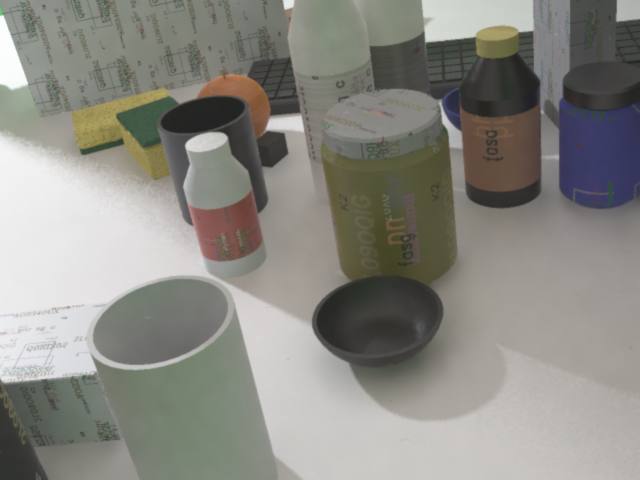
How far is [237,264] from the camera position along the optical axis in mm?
612

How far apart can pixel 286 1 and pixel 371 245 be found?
736 millimetres

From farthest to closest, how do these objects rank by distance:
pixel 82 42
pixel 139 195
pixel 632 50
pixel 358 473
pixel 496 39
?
pixel 82 42 → pixel 632 50 → pixel 139 195 → pixel 496 39 → pixel 358 473

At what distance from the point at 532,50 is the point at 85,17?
478mm

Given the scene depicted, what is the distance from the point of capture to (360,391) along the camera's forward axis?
1.623ft

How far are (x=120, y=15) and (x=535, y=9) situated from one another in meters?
0.447

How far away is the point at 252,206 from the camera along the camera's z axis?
604mm

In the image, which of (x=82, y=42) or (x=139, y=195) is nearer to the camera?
(x=139, y=195)

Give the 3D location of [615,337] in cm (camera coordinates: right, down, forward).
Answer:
(17.7, 5.8, 50.0)

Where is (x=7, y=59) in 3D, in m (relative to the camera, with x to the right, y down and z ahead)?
(-0.435, -0.252, 1.163)

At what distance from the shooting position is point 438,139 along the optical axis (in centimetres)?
53.0

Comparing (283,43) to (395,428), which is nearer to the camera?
(395,428)

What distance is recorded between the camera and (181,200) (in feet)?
2.244

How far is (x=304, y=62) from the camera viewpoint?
0.617 meters

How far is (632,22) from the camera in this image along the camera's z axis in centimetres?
87.6

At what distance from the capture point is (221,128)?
2.095 ft

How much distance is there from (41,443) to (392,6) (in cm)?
39.7
